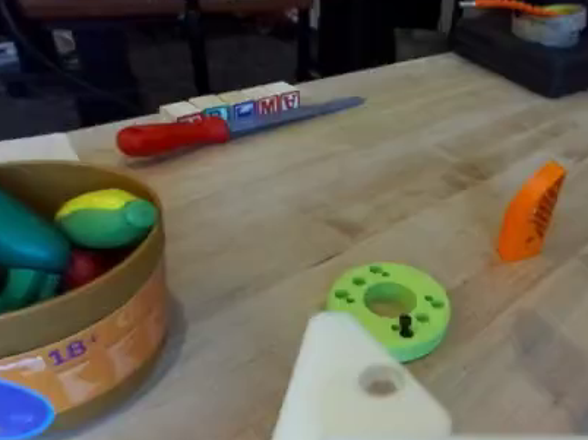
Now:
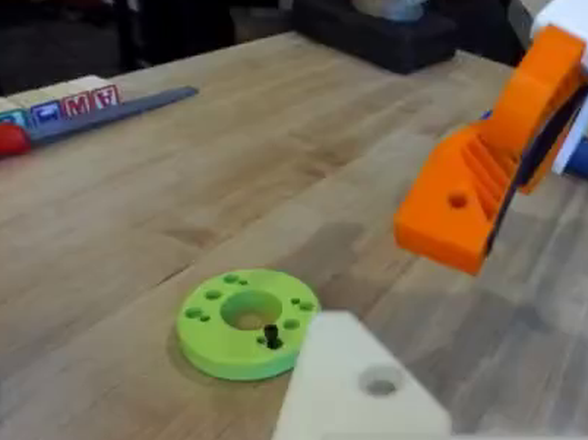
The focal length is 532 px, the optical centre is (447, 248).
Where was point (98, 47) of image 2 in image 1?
[283, 59]
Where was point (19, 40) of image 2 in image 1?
[221, 50]
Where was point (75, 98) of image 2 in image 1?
[267, 100]
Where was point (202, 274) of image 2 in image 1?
[351, 261]
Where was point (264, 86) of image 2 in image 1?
[420, 101]
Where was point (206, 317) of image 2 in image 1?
[352, 300]
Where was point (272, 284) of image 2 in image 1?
[410, 279]
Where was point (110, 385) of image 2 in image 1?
[268, 344]
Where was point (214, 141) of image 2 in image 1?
[372, 146]
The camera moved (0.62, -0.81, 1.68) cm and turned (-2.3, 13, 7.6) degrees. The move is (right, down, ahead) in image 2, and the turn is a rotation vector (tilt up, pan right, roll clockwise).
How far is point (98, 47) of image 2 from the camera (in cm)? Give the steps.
Match in image 1: (283, 59)
Lens distortion: small
With the camera's turn undone = (283, 59) rotated by (2.3, -13, -7.6) degrees = (105, 47)
Parallax in x = 105 - 98 = 7 px, too small to triangulate
Depth ~ 280.4 cm
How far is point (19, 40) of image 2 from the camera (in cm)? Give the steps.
Match in image 1: (221, 50)
Lens distortion: small
With the camera's turn undone = (221, 50) rotated by (2.3, -13, -7.6) degrees = (23, 40)
Parallax in x = 23 - 19 = 4 px, too small to triangulate
Depth ~ 268.8 cm
